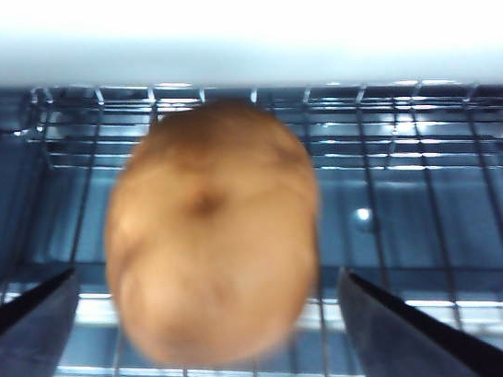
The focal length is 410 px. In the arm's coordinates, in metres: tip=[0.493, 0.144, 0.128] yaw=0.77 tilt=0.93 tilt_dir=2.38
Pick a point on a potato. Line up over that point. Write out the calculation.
Potato: pixel (214, 231)
Going straight down, the gripper lands at: (218, 298)
Offset right in the picture ≈ 0.000 m
Offset up in the picture ≈ 0.008 m
Picture right, in the arm's axes = (cos(yaw), sin(yaw)) = (cos(0.77), sin(0.77)) = (0.718, 0.696)
Picture up, in the arm's axes = (-sin(yaw), cos(yaw)) = (-0.696, 0.718)
Move = offset right · picture right + offset up · picture up = 0.000 · (0.718, 0.696) + 0.008 · (-0.696, 0.718) = (-0.006, 0.006) m
Goal = tip + move = (0.493, 0.144) + (-0.006, 0.006) = (0.487, 0.150) m
Distance to move = √((-0.006)² + 0.006²) = 0.008 m
Lined up before moving (within 0.02 m)? 0.008 < 0.02, so yes
